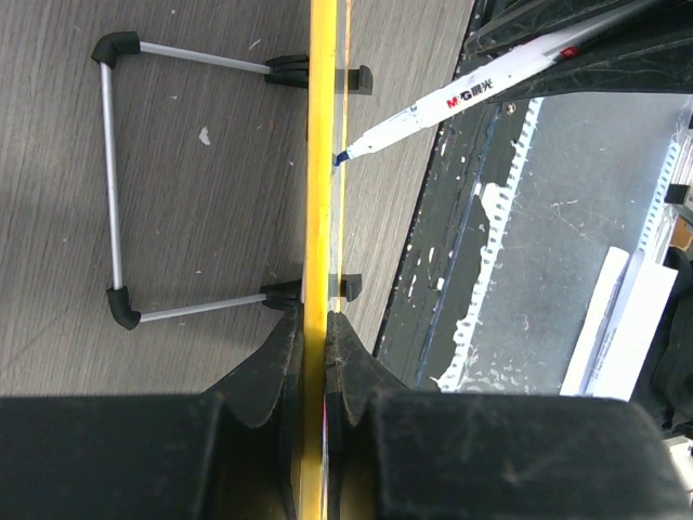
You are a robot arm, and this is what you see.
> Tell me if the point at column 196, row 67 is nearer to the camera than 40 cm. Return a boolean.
True
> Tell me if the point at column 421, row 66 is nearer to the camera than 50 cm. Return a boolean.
True
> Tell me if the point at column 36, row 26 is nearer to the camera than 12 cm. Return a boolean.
False
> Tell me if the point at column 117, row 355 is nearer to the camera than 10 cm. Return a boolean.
False
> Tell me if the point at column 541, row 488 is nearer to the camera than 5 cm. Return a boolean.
True
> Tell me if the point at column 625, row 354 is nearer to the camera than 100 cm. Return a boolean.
True
